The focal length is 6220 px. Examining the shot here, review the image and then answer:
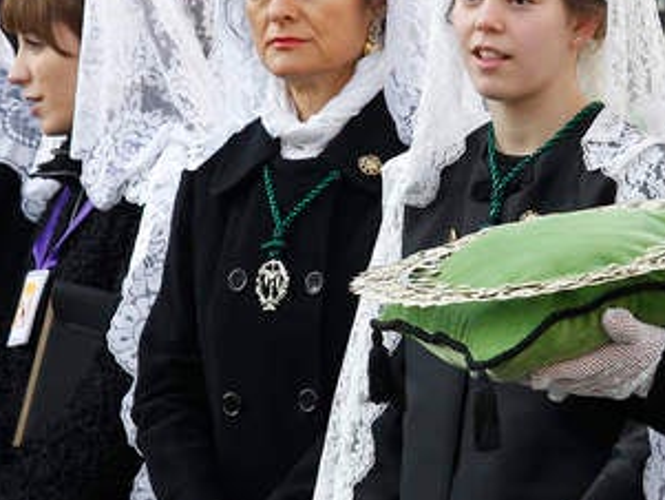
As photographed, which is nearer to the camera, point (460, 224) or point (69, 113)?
point (460, 224)

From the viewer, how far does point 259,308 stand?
10.5 meters

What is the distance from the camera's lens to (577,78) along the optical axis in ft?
32.0

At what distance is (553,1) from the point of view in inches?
373

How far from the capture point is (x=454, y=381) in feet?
30.9

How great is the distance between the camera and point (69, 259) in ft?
38.1

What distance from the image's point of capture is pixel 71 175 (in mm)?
11734

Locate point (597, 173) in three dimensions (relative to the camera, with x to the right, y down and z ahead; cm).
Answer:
(40, -11, 935)

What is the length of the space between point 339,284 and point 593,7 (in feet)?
3.53

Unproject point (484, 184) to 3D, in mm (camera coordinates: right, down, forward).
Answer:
(235, -101, 9590)

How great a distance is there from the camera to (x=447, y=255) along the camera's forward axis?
8.72m

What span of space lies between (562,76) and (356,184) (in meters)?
1.08

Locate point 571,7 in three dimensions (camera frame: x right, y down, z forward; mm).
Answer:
(366, -372, 9538)

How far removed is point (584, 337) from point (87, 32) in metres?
3.59

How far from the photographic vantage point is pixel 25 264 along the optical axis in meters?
12.1

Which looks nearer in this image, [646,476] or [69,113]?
[646,476]

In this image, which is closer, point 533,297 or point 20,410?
point 533,297

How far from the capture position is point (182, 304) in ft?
35.2

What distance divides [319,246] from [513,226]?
6.67 feet

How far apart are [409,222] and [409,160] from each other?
0.13 meters

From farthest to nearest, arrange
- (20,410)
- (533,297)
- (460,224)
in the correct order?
1. (20,410)
2. (460,224)
3. (533,297)

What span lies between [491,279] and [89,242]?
343 cm

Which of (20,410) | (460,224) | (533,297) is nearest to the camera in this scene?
(533,297)
